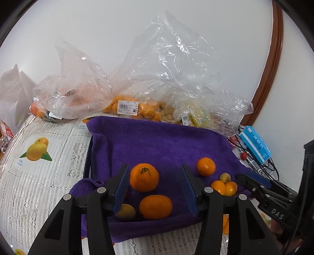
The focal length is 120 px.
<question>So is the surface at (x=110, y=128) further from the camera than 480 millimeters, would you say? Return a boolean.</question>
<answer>False</answer>
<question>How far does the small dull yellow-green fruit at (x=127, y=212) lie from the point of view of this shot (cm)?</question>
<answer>Around 12 centimeters.</answer>
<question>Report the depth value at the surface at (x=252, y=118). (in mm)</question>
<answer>Around 528 millimeters.</answer>
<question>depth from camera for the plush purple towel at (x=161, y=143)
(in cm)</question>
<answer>Around 27 centimeters.</answer>
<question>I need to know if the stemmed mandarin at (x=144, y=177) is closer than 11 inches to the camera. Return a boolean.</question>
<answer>True</answer>
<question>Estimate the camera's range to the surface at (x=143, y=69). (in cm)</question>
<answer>Around 16 centimeters.</answer>
